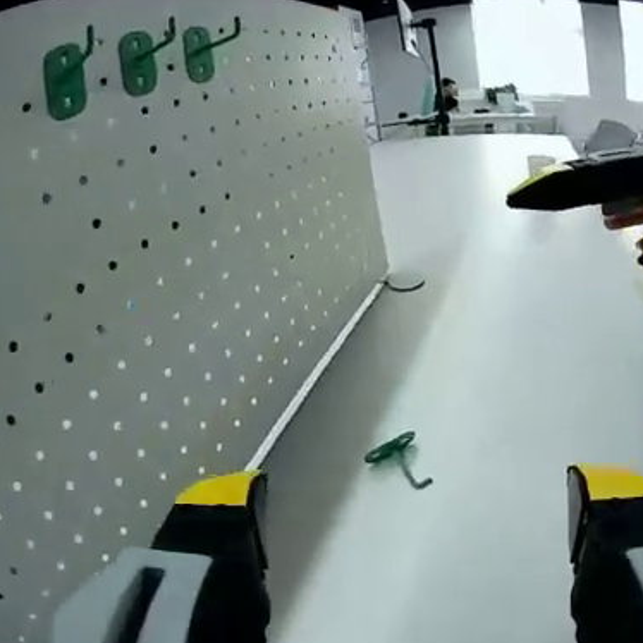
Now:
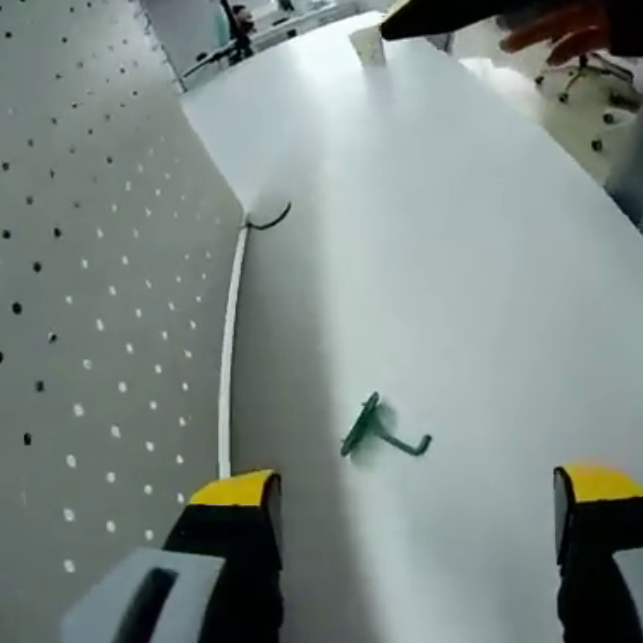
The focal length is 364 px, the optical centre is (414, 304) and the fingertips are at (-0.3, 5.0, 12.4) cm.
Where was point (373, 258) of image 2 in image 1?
[464, 347]
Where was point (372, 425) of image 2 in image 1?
[397, 454]
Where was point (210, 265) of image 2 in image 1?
[335, 306]
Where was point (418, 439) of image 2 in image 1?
[423, 478]
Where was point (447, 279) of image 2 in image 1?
[508, 383]
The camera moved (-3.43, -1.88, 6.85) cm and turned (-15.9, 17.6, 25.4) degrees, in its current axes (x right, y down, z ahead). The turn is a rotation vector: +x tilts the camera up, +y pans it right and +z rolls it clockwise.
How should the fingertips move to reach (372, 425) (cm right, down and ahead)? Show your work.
Match in image 1: (397, 454)
Lens distortion: too large to triangulate
Estimated depth ≈ 21.4 cm
Right of the camera ≈ -2.5 cm
Down from the camera ≈ 7.4 cm
From the fingertips = (right, down, depth) - fingertips = (-2.5, 7.4, 21.4) - (-0.3, 5.0, 12.4) = (-2.2, 2.4, 9.0) cm
Between the fingers? no
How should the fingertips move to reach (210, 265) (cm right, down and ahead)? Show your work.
Match in image 1: (335, 306)
Lens distortion: too large to triangulate
Estimated depth ≈ 28.4 cm
Right of the camera ≈ -17.9 cm
Down from the camera ≈ -3.4 cm
From the fingertips = (right, down, depth) - fingertips = (-17.9, -3.4, 28.4) - (-0.3, 5.0, 12.4) = (-17.6, -8.4, 16.0) cm
Between the fingers? no
